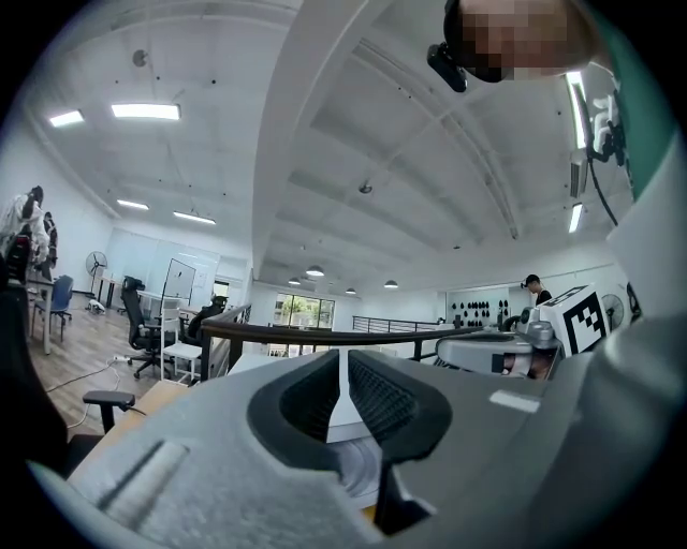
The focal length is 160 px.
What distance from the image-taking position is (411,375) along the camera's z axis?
0.216 ft

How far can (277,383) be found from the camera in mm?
63

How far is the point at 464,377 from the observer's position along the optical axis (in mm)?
56

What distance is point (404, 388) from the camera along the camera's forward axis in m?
0.061

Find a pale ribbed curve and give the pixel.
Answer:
[360,468]

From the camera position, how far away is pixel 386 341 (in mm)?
1135

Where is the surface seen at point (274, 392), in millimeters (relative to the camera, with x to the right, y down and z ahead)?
(-30, 53, 57)

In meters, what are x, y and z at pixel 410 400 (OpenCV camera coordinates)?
(0.028, 0.056, 0.055)

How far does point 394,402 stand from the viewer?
0.063 metres

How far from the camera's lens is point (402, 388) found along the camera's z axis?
61mm

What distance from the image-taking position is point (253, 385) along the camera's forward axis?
58 millimetres
